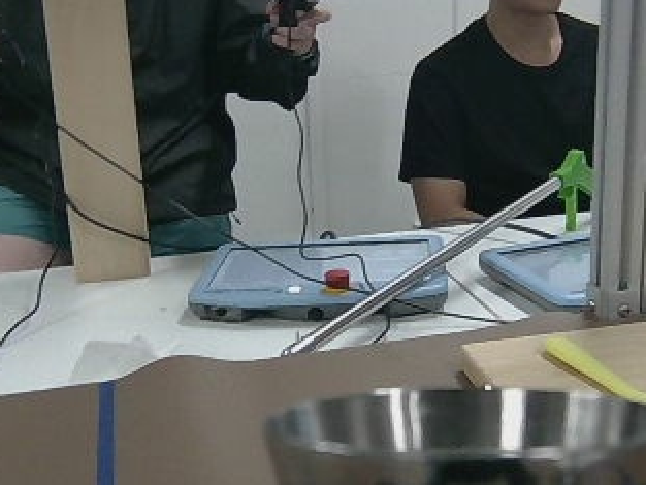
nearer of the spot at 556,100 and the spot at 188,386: The spot at 188,386.
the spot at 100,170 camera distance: 1.24 m.
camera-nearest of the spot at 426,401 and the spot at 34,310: The spot at 426,401.
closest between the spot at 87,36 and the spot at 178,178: The spot at 87,36.
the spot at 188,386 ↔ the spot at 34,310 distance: 0.56 m.
